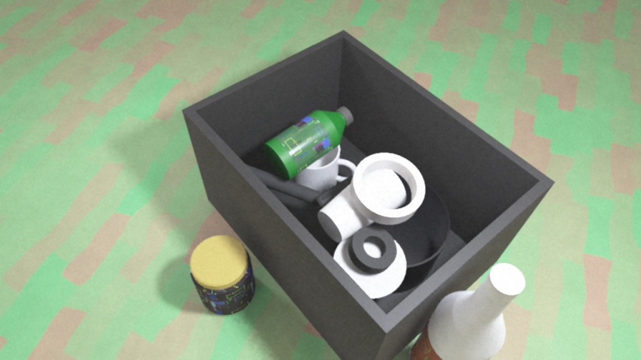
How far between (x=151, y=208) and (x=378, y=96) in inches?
16.99

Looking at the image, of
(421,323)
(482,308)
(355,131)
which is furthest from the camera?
(355,131)

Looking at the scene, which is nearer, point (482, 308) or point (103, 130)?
point (482, 308)

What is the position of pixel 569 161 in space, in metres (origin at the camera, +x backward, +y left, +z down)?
(-0.892, -0.481, -0.037)

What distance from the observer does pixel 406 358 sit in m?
0.654

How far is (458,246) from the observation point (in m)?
0.768

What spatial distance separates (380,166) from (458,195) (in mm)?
157

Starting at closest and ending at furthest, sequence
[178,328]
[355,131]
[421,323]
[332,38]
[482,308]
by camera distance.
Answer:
[482,308] < [421,323] < [178,328] < [332,38] < [355,131]

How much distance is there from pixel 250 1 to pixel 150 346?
87.7 cm

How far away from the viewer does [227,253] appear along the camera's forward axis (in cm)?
63.5

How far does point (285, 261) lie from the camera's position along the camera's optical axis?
621 millimetres

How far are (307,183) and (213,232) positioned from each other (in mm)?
178

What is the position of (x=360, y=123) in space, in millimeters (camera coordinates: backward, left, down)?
(-837, -73, -102)

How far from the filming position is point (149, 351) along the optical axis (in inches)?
25.76

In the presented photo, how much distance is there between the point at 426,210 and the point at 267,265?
0.272 metres

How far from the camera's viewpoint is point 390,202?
64.8 cm

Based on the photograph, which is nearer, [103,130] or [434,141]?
[434,141]

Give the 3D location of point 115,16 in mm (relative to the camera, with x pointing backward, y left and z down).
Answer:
(-1128, 502, -402)

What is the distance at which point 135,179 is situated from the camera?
834 mm

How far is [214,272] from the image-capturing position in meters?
0.618

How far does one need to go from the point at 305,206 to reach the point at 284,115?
0.161 meters

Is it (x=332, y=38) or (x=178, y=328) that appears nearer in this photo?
(x=178, y=328)

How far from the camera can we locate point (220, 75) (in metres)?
1.010
